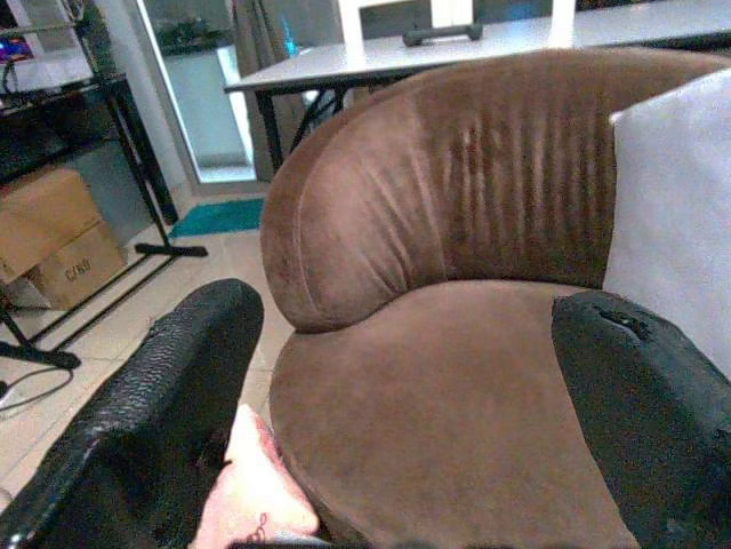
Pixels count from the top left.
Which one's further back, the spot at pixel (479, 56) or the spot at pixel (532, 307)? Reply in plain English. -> The spot at pixel (479, 56) is more distant.
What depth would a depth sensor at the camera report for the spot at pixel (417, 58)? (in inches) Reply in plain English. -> 39.1 in, roughly.
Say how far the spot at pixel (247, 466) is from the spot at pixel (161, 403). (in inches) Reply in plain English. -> Best guess: 25.2 in.
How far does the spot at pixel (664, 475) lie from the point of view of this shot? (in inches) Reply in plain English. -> 2.6 in.
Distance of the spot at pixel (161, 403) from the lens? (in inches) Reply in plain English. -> The depth is 2.6 in.
